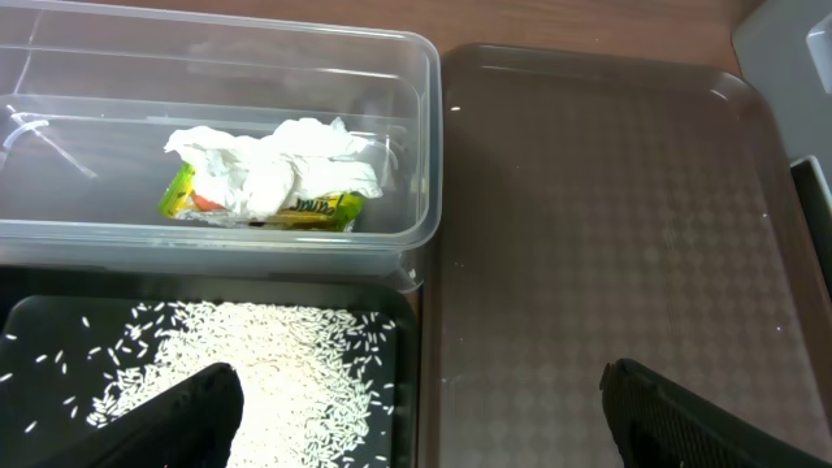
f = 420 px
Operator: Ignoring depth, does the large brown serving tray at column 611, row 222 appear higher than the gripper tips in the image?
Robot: Yes.
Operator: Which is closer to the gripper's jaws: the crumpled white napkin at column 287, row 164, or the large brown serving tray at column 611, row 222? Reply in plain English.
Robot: The hand is nearer to either the crumpled white napkin at column 287, row 164 or the large brown serving tray at column 611, row 222, and that one is the crumpled white napkin.
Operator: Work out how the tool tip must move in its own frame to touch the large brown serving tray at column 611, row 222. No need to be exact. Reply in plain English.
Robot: The TCP reaches the large brown serving tray at column 611, row 222 after a tool-frame translation of 15 centimetres right, 6 centimetres down and 23 centimetres forward.
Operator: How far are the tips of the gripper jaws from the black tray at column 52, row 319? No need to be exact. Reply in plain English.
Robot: Measured at the fingertips, my distance to the black tray at column 52, row 319 is 29 centimetres.
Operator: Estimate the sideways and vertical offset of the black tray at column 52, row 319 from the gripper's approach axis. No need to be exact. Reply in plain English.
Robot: In gripper coordinates, pointing the fingers straight at the black tray at column 52, row 319 calls for a shift of 23 centimetres left and 9 centimetres down.
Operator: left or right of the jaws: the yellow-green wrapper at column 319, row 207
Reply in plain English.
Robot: To bring the tool in line with the yellow-green wrapper at column 319, row 207, nudge it left.
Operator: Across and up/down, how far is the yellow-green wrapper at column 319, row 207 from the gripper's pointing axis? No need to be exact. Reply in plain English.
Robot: To line the gripper up with the yellow-green wrapper at column 319, row 207 in its own frame, it should move 6 centimetres left and 3 centimetres down.
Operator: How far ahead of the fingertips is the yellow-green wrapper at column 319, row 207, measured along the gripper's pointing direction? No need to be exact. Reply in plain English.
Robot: The gripper's remaining advance to be level with the yellow-green wrapper at column 319, row 207 is 18 centimetres.
